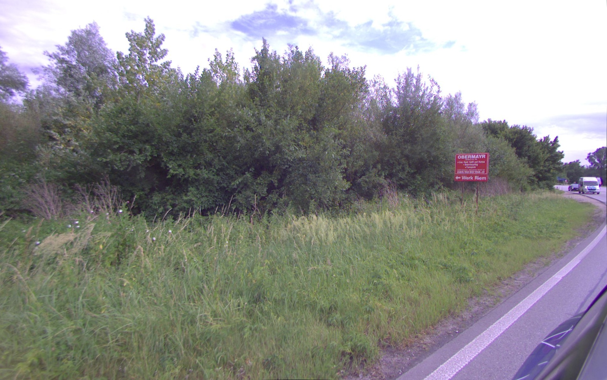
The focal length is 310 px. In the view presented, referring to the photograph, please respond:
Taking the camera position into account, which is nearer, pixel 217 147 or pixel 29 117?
pixel 217 147

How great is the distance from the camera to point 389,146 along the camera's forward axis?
1641 centimetres

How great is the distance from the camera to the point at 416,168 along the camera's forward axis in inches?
664

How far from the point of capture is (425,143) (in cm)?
1622

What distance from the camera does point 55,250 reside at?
5.30 metres

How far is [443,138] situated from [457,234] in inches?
372

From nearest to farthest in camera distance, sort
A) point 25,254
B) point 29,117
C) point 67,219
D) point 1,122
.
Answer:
point 25,254 < point 67,219 < point 1,122 < point 29,117

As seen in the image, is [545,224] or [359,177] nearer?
[545,224]

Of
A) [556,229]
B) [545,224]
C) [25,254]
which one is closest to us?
[25,254]

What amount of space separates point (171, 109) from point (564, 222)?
15.0 m

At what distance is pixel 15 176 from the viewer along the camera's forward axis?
10303mm

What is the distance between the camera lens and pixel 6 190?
977 cm

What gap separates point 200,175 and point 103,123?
3161 mm

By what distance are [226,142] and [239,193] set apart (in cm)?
234

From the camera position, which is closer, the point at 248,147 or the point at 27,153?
the point at 248,147

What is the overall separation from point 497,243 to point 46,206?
12384 mm

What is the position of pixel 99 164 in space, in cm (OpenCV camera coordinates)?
(-694, -72, 1087)

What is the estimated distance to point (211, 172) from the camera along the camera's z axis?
1048cm

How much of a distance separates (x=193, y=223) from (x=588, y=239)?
10.9m

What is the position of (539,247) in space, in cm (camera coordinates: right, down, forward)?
(549, 135, 718)

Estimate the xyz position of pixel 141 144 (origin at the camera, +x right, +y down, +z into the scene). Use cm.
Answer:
(-492, -124, 977)

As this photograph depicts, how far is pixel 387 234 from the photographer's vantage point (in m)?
6.81

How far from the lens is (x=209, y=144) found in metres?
11.9
